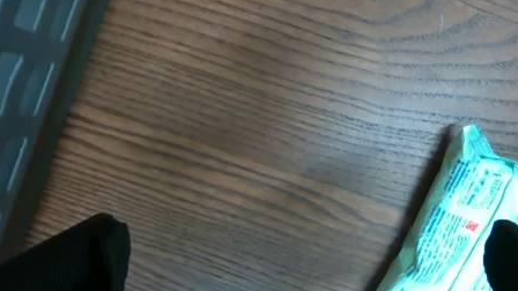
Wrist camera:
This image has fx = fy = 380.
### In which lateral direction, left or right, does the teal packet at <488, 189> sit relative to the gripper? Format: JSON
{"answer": "right"}

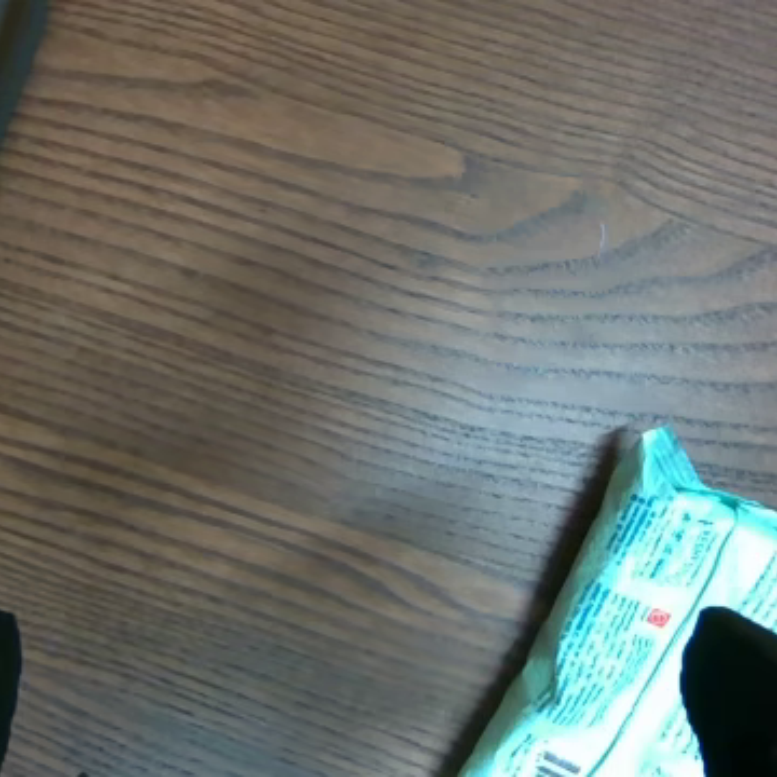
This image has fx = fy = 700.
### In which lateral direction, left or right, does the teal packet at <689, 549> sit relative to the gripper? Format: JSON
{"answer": "right"}

